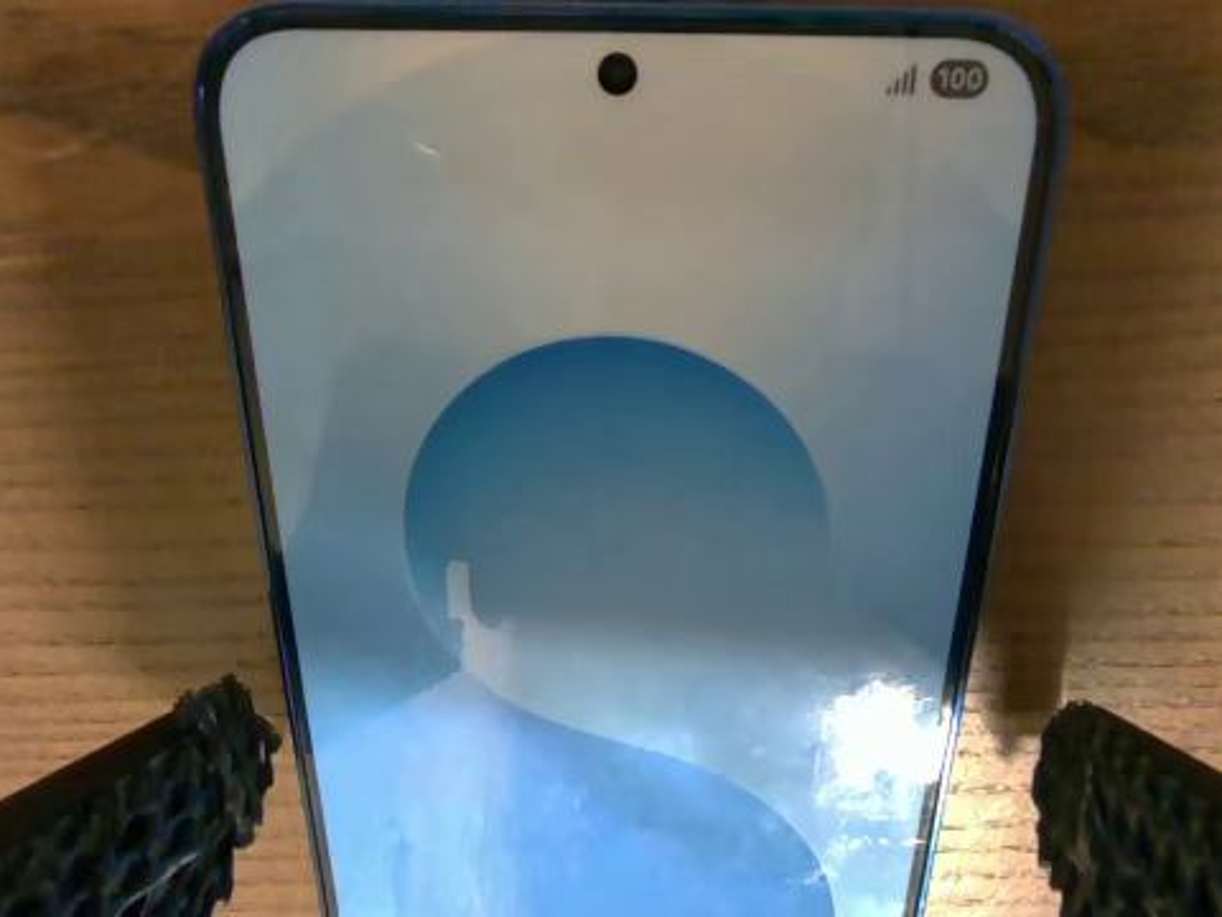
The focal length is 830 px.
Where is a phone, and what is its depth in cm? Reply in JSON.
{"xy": [630, 240], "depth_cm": 7.6}
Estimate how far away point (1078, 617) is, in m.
0.094
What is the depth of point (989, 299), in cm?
7.8
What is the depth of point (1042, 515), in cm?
9.0
